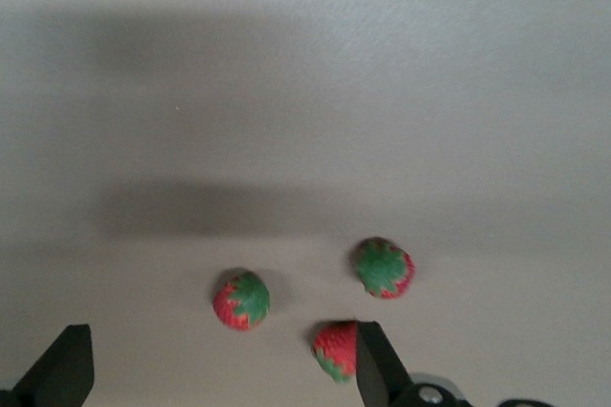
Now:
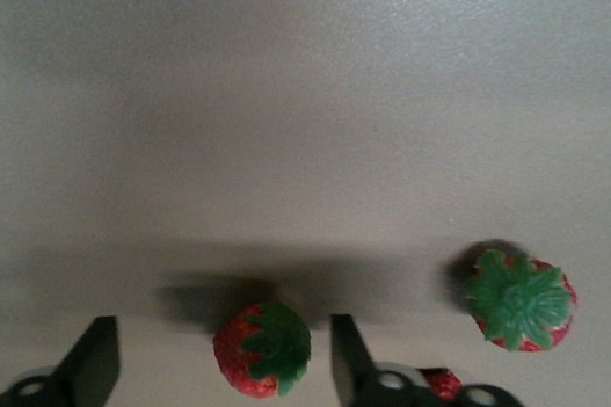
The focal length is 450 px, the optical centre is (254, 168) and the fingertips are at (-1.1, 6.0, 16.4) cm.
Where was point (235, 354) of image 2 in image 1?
[225, 304]
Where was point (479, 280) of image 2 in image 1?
[362, 259]
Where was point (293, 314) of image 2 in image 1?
[256, 281]
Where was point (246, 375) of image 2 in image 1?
[231, 315]
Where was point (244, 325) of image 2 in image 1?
[227, 285]
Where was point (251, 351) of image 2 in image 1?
[233, 302]
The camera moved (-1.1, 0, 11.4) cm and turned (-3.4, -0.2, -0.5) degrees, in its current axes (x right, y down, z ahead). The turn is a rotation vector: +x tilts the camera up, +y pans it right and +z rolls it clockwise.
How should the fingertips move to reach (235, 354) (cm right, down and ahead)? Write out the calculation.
Match in image 1: (225, 304)
Lens distortion: small
Corrected for the turn = (225, 304) rotated by (3.4, 0.2, 0.5) degrees = (226, 275)
Parallax in y = 275 - 354 = -79 px
Pixels from centre = 275 - 168 = 107 px
Depth = (focal length * move down - pixels from centre * move ahead) / parallax = (450 * 0 - 107 * 11.4) / (-79) = (0 - 1219.8) / (-79) = -1219.8 / (-79) = 15.4 cm
Right of the camera = (x - centre x) * depth / focal length = (235 - 254) * 15.4 / 450 = -0.7 cm
Down from the camera = (y - centre y) * depth / focal length = (354 - 168) * 15.4 / 450 = 6.4 cm
Offset = (right, down, depth) - fingertips = (-0.7, 6.4, 15.4) - (-1.1, 6.0, 16.4) = (0.4, 0.4, -1.0) cm
Between the fingers? yes
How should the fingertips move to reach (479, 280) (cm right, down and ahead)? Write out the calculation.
Match in image 1: (362, 259)
Lens distortion: small
Corrected for the turn = (362, 259) rotated by (3.4, 0.2, 0.5) degrees = (362, 232)
Parallax in x = 362 - 479 = -117 px
Pixels from centre = 362 - 254 = 108 px
Depth = (focal length * move right - pixels from centre * move ahead) / parallax = (450 * (-1.1) - 108 * 11.4) / (-117) = (-495 - 1231.2) / (-117) = -1726.2 / (-117) = 14.8 cm
Right of the camera = (x - centre x) * depth / focal length = (479 - 254) * 14.8 / 450 = 7.4 cm
Down from the camera = (y - centre y) * depth / focal length = (280 - 168) * 14.8 / 450 = 3.7 cm
Offset = (right, down, depth) - fingertips = (7.4, 3.7, 14.8) - (-1.1, 6.0, 16.4) = (8.5, -2.3, -1.6) cm
Between the fingers? no
